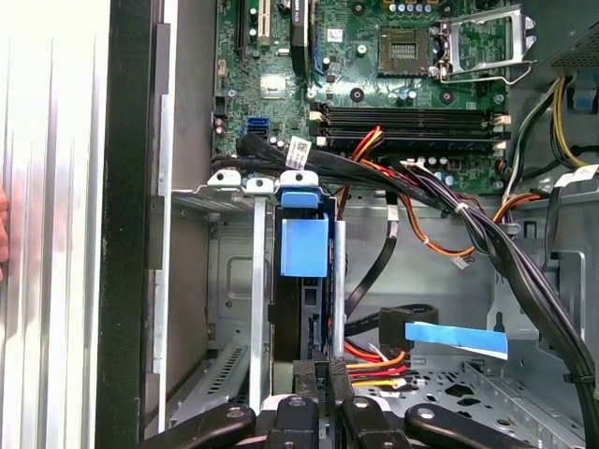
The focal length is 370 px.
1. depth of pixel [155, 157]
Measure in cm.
16.0 centimetres
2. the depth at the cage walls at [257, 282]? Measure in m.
0.171 metres
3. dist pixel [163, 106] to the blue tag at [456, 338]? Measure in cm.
14.8 centimetres
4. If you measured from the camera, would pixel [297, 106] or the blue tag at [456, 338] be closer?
the blue tag at [456, 338]
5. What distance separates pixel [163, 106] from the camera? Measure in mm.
161 millimetres
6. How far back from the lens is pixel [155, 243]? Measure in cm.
15.8 centimetres
